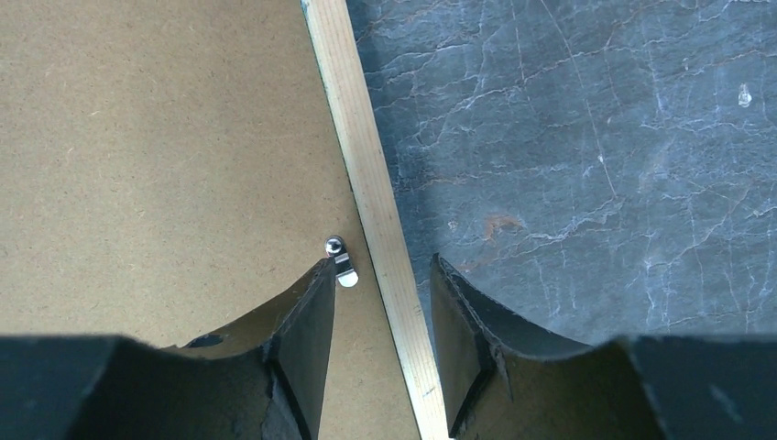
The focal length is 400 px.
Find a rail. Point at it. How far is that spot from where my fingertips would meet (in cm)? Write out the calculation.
Where the fingertips would meet: at (382, 266), depth: about 15.0 cm
Rail: at (362, 156), depth: about 15.6 cm
Ahead = object depth - fingertip depth = 15.6 - 15.0 = 0.6 cm
Right of the fingertips: about -0.8 cm
Down from the fingertips: about -4.2 cm
Distance = sqrt(ahead^2 + right^2 + down^2) = sqrt(0.6^2 + (-0.8)^2 + (-4.2)^2) = 4.3 cm
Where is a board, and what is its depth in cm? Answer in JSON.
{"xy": [157, 156], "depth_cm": 15.3}
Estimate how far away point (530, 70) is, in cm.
16.3
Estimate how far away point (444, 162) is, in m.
0.168
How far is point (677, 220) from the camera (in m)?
0.187
